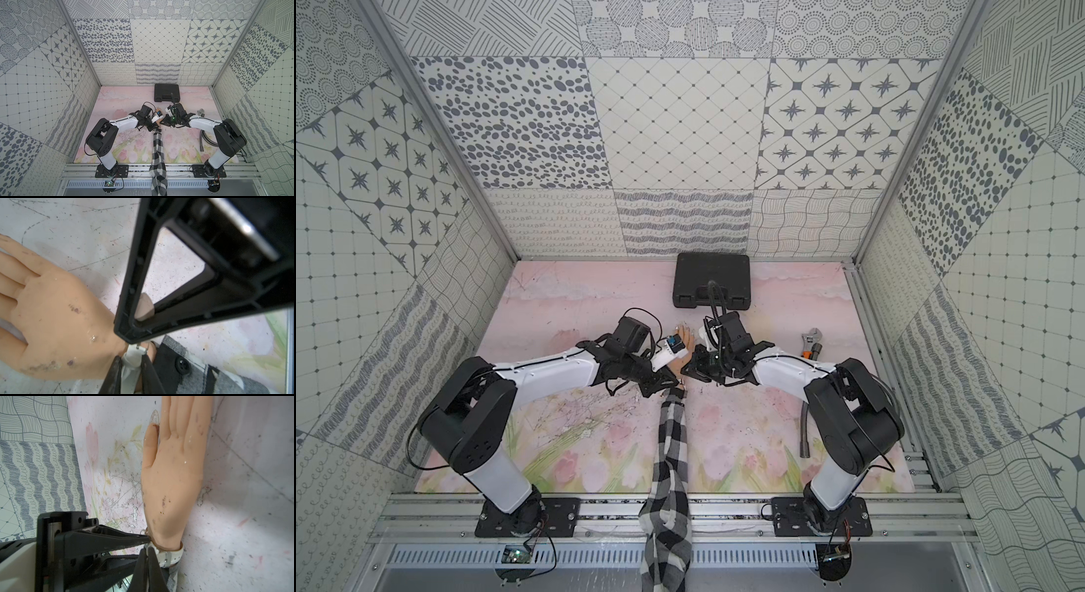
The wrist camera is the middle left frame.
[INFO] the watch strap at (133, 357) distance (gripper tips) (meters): 0.007
